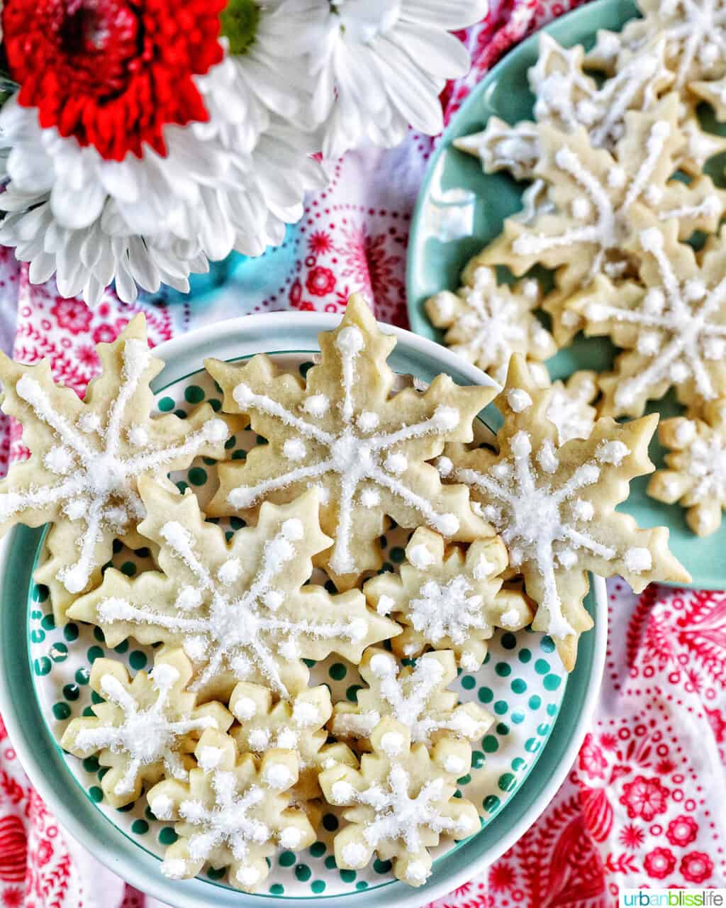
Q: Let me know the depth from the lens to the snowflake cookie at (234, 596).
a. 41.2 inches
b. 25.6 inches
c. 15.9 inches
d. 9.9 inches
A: c
